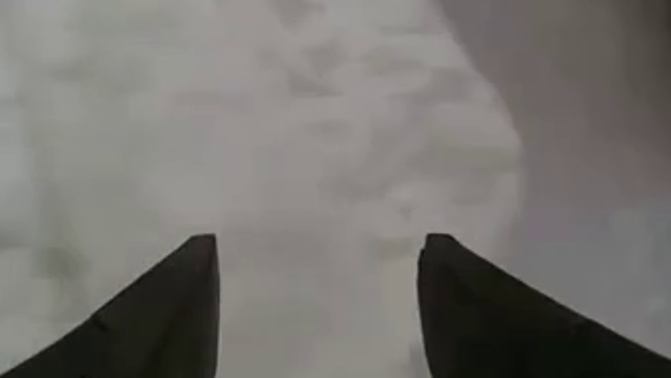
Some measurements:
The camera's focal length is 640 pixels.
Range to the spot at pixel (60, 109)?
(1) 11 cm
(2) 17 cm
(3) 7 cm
2
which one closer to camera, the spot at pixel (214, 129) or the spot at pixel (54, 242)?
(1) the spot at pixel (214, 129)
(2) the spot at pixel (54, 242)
2
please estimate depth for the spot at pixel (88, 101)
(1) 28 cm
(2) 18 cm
2
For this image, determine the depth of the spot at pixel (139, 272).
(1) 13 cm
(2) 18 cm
2
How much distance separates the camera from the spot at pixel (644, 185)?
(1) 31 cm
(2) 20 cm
1
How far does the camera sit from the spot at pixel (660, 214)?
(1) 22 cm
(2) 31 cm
2
